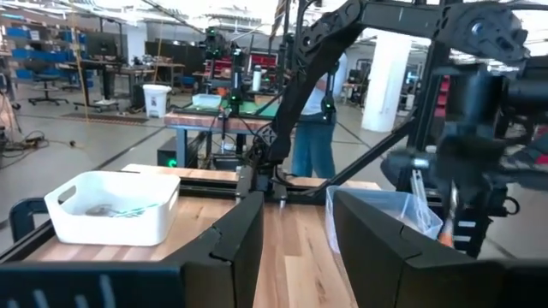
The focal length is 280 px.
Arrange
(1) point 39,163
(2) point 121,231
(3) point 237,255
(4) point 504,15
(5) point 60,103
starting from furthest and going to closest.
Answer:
1. (5) point 60,103
2. (1) point 39,163
3. (2) point 121,231
4. (4) point 504,15
5. (3) point 237,255

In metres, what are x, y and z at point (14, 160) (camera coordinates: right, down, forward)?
(-2.781, 0.040, 2.918)

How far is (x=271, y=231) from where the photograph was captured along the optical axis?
0.56 m

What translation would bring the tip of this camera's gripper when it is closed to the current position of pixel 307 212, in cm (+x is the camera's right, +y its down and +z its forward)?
(6.4, 11.1, 53.6)

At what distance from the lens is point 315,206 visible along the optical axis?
67.7cm

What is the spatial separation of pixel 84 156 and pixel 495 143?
12.269 ft

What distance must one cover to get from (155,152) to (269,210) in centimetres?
317.3

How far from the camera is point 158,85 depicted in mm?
4827

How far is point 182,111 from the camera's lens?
5.868 ft

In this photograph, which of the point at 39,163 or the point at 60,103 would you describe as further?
the point at 60,103

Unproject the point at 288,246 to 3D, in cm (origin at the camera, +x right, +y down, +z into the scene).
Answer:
(2.3, 16.8, 51.5)

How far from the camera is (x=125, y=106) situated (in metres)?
5.16

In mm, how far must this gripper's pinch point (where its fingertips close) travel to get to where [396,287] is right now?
51

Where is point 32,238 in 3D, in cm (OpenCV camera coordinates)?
(-39.6, 13.3, 44.8)

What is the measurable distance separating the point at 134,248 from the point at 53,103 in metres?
6.41

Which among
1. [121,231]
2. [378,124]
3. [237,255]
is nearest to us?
[237,255]

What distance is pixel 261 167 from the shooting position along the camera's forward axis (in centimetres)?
69.5

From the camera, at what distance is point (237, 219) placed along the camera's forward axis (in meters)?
0.08

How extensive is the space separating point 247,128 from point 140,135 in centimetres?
304.0

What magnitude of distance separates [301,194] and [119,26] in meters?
5.42

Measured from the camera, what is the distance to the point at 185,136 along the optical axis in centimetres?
172.8

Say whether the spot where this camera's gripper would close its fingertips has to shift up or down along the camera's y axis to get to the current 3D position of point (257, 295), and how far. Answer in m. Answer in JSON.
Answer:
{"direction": "down", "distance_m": 0.181}

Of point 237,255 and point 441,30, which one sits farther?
point 441,30

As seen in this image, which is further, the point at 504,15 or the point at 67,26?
the point at 67,26

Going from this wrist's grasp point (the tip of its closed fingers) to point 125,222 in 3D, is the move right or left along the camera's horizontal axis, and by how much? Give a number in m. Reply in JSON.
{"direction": "left", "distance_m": 0.259}

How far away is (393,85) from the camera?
4.20 m

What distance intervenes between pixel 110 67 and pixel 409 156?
5.67m
